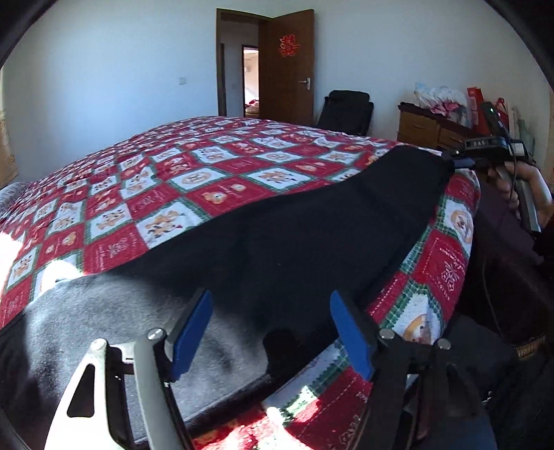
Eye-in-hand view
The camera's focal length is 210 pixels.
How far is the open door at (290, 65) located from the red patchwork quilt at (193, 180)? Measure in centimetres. Measured in 3D, the distance from the open door at (290, 65) to the red patchwork quilt at (193, 180) is 266.9 centimetres.
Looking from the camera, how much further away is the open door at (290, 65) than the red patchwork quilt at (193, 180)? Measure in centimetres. Compared with the red patchwork quilt at (193, 180), the open door at (290, 65) is farther from the lens by 179.6 centimetres.
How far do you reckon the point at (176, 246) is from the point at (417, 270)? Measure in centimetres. The distance from the point at (176, 246) to the point at (417, 270) is 24.2 centimetres.
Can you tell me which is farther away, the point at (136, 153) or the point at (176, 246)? Of the point at (136, 153) and the point at (176, 246), the one sitting further away is the point at (136, 153).
